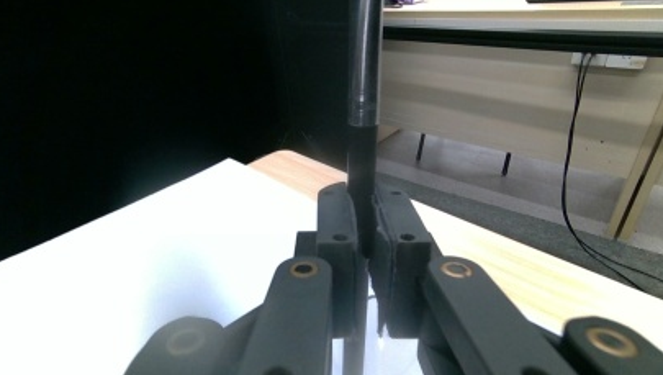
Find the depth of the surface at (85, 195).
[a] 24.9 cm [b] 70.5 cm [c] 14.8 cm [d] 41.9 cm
b

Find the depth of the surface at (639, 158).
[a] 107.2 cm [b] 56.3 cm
a

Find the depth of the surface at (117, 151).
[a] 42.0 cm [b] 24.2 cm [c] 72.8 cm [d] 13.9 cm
c

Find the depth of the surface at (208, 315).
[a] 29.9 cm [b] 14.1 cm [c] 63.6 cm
a

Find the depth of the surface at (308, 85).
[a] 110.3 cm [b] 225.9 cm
a

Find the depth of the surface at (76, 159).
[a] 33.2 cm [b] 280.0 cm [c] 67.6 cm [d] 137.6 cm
c

